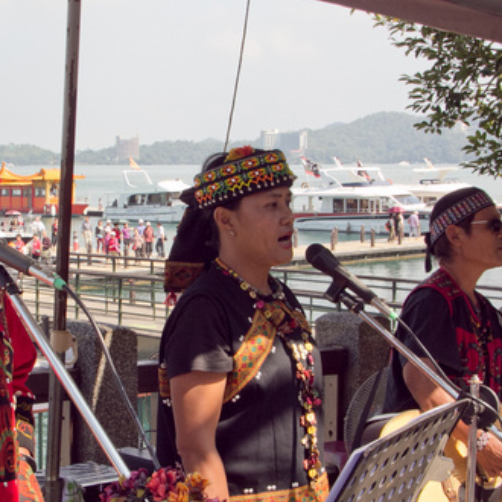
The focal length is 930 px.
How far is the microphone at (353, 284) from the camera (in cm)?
264.1
